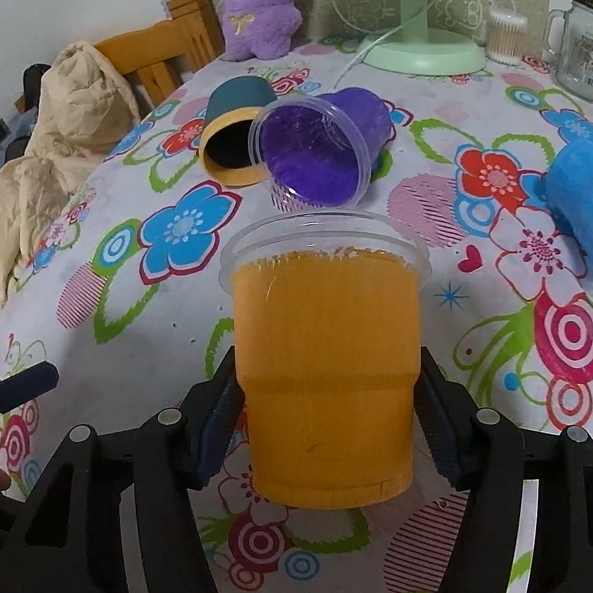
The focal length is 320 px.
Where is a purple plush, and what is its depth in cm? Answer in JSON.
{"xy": [260, 3], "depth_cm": 33.4}
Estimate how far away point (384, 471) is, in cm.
7.8
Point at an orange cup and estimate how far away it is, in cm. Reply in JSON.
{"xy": [325, 358], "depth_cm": 8.0}
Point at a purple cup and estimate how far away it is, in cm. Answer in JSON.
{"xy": [325, 150], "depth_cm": 22.5}
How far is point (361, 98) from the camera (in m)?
0.185
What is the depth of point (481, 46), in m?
0.358
